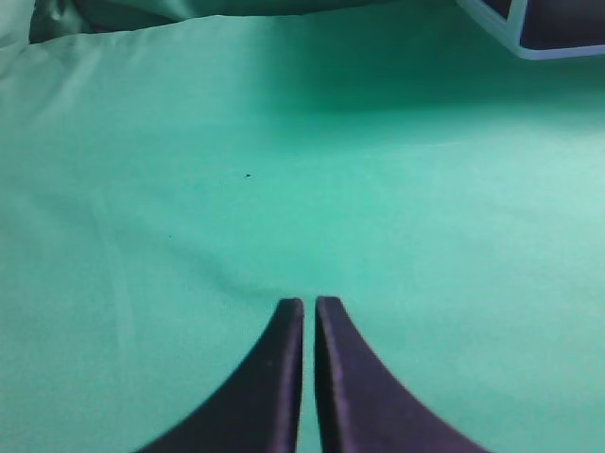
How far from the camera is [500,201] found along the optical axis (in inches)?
13.26

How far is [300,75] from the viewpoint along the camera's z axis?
51.8 centimetres

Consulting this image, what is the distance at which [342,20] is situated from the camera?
635 millimetres

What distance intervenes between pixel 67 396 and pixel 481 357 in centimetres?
21.9

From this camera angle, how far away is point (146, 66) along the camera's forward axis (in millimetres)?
559

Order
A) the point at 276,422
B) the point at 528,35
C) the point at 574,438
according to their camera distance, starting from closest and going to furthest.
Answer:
the point at 276,422 → the point at 574,438 → the point at 528,35

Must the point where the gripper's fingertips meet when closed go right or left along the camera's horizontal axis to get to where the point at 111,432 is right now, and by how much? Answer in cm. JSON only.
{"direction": "left", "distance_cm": 9.7}

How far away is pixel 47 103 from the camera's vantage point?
0.502 metres

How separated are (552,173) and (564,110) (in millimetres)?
101

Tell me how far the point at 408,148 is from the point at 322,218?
112 millimetres

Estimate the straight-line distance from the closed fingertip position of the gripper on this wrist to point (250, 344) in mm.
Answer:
152

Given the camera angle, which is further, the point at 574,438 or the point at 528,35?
the point at 528,35

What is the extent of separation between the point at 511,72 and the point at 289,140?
254 mm

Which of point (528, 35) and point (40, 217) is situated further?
point (528, 35)

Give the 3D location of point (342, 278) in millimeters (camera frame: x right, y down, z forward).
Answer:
(25, 43, 293)

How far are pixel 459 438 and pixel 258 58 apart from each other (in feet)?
1.784

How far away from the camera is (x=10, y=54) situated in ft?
1.941

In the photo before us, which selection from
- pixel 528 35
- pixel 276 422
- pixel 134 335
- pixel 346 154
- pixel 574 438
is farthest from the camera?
pixel 528 35

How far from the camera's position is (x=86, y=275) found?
312 millimetres

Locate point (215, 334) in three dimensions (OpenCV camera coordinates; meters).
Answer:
(-0.051, 0.071, 0.269)

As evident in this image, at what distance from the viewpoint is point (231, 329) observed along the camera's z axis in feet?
0.888

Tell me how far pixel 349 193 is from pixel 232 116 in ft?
0.547

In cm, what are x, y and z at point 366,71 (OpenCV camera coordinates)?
(7.0, -15.4, 51.4)

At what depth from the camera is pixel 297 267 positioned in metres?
0.302

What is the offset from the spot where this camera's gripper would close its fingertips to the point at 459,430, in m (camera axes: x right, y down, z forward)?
(0.072, 0.072, 0.100)

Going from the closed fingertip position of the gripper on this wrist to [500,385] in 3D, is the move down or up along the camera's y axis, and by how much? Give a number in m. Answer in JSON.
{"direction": "down", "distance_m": 0.056}

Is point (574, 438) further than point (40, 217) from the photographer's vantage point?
No
